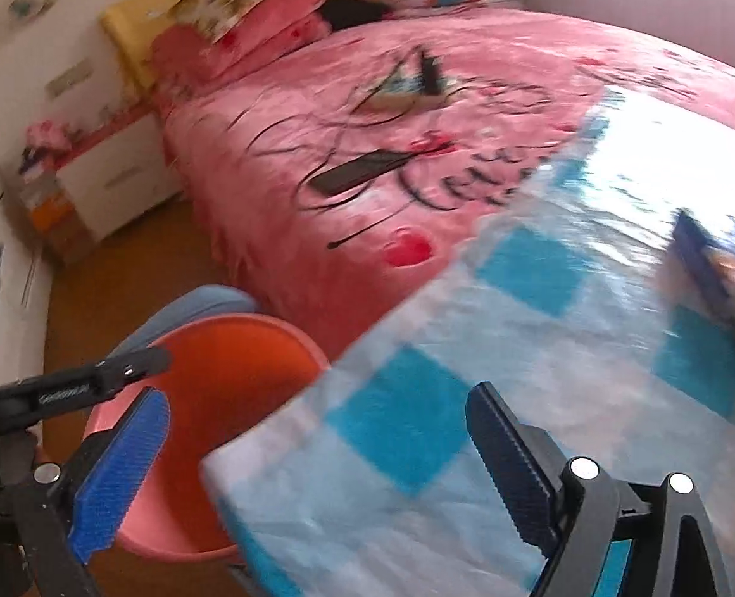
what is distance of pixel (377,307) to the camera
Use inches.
Approximately 13.5 inches.
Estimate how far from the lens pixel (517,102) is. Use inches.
Approximately 23.6 inches.
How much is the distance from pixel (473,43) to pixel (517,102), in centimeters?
Approximately 50.9 centimeters.
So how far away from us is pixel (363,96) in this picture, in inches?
Approximately 29.3 inches.
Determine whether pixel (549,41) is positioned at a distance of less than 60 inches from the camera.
Yes.
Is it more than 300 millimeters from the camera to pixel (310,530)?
No.
